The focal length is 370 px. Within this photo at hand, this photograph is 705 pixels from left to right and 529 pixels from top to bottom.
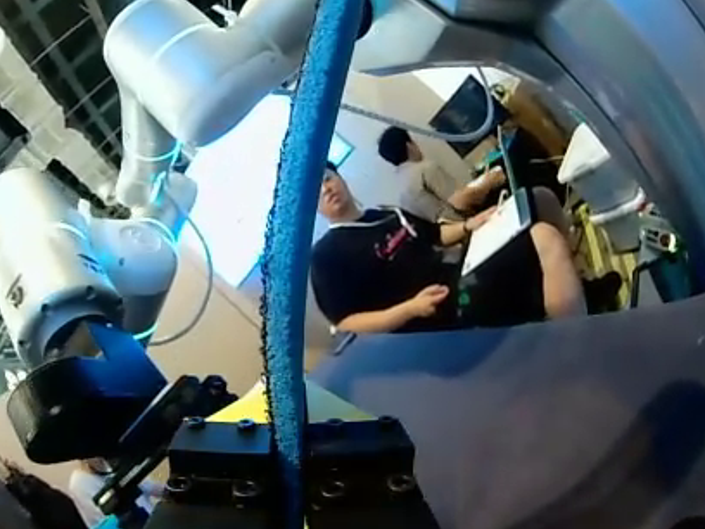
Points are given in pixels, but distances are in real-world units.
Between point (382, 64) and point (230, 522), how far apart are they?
0.551 metres

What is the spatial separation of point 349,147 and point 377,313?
0.873 metres

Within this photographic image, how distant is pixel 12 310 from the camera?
16.8cm

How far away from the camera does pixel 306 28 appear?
355mm

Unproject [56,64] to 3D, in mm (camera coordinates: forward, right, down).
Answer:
(3189, -3942, -2740)

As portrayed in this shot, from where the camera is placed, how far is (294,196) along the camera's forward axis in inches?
2.60

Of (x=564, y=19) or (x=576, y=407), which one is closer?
(x=576, y=407)

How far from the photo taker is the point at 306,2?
1.133 ft

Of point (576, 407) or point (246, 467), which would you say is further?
point (576, 407)

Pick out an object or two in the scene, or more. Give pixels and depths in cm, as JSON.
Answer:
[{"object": "insole", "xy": [291, 220], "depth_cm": 6.7}]

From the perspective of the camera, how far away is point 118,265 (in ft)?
0.931

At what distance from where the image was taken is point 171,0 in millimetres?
282

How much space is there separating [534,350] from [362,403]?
307mm

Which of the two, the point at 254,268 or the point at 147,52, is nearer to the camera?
the point at 147,52

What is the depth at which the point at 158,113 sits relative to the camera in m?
0.320

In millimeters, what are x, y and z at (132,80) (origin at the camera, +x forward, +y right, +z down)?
(300, -228, -197)

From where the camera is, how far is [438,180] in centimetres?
189.6

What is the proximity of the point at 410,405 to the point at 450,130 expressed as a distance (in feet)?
7.498
